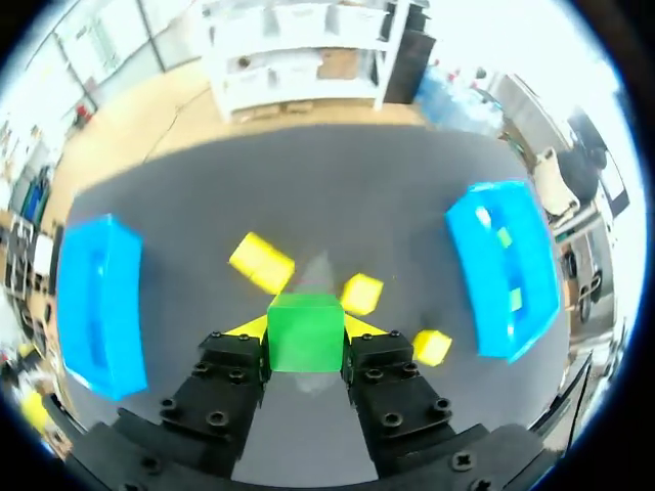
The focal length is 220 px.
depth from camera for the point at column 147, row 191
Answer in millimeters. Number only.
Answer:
279
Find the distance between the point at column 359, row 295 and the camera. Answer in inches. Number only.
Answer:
8.1
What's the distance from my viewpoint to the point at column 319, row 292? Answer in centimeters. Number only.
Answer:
23.6
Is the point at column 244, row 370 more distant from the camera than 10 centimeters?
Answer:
no
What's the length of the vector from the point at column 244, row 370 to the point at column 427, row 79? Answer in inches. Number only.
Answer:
74.9
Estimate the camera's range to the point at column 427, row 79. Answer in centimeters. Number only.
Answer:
115.5
